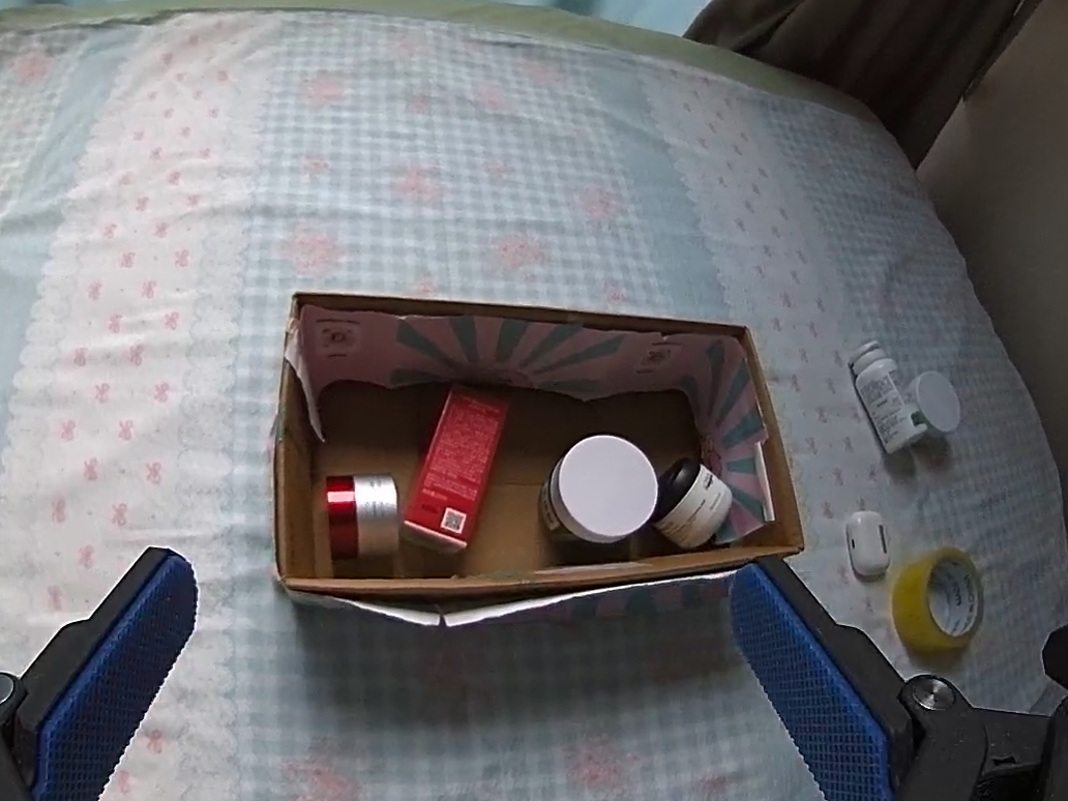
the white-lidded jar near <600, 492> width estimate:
3.0 inches
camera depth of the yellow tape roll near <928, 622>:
15.9 inches
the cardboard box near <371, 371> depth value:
16.9 inches
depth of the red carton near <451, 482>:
15.3 inches
